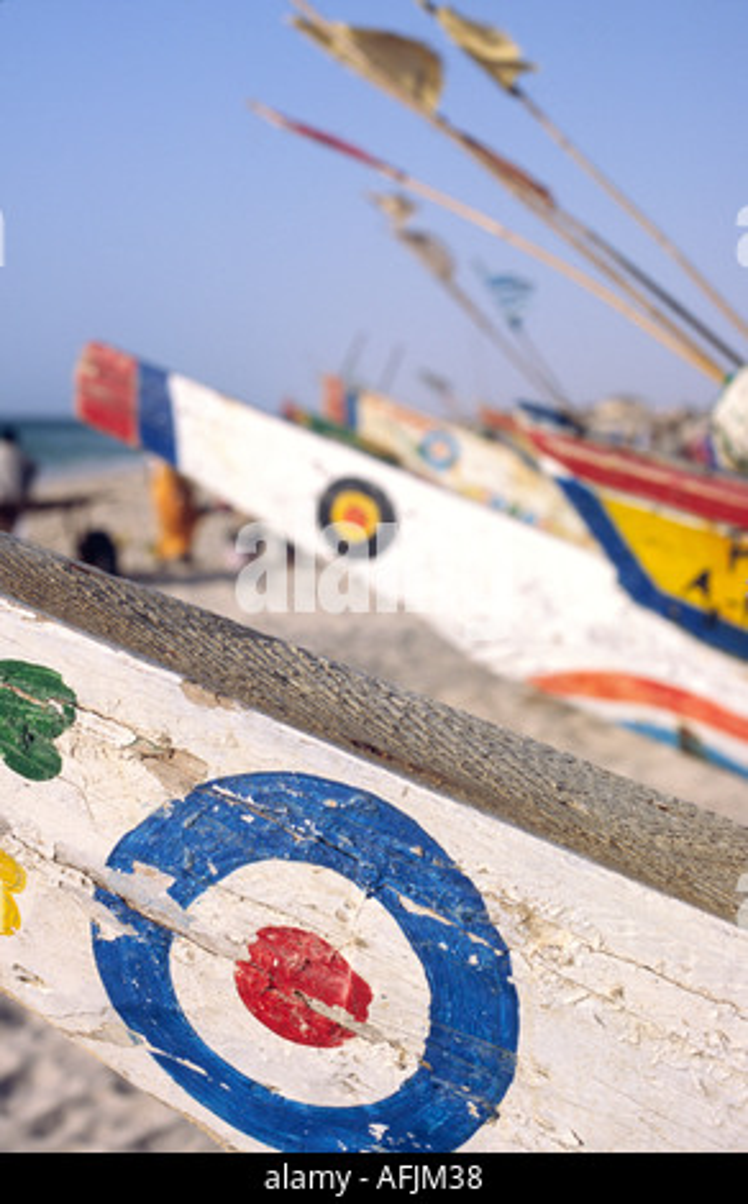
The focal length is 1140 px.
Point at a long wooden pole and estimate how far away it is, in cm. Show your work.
Position in the image: (495, 231)
Edges: (249, 103), (721, 370)
Size in the image = sqrt((721 - 249)^2 + (370 - 103)^2) = 542 px
True size: about 200.0 cm
Depth = focal length * true size / size in the image = 1140 * 200.0 / 542 = 420.7 cm
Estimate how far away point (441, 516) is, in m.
3.629
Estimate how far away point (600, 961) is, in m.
1.623
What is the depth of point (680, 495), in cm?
348.5
